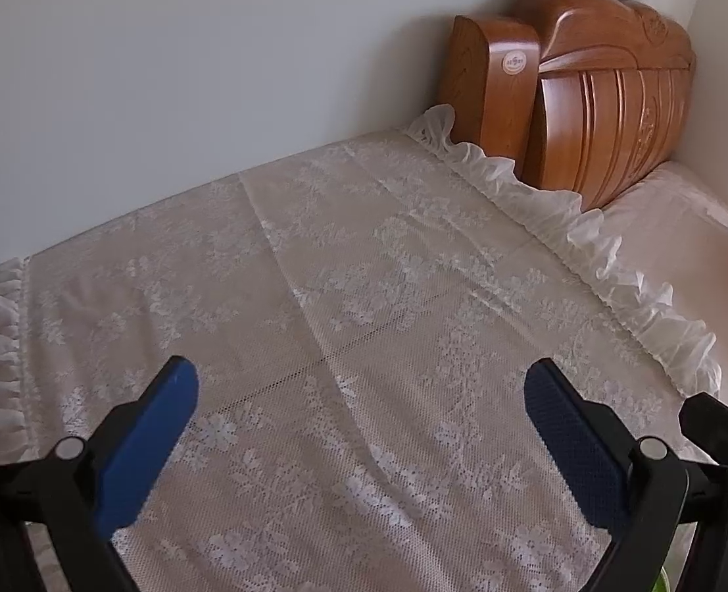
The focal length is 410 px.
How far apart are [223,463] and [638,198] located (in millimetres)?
1374

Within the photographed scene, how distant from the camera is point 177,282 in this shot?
37.5 centimetres

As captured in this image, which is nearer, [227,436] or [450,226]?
[227,436]

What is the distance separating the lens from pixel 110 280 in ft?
1.205

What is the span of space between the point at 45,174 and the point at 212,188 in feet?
0.713

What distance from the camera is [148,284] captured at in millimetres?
369

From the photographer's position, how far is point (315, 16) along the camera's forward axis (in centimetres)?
39.6

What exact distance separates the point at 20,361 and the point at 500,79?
68.0cm

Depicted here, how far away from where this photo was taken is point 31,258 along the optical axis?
1.228 ft

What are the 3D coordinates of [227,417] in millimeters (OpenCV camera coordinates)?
(-107, 98, 298)

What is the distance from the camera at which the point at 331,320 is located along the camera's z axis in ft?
1.195

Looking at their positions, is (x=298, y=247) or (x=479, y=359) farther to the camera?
(x=298, y=247)

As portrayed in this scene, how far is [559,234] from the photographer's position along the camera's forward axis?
0.438 metres

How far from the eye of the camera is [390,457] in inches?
11.51

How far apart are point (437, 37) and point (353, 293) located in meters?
0.413

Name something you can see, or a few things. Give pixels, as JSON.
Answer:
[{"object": "white lace cloth", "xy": [314, 327]}]

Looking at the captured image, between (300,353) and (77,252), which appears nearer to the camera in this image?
(300,353)

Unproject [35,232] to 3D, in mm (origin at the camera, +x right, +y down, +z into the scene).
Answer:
(-400, -66, 367)
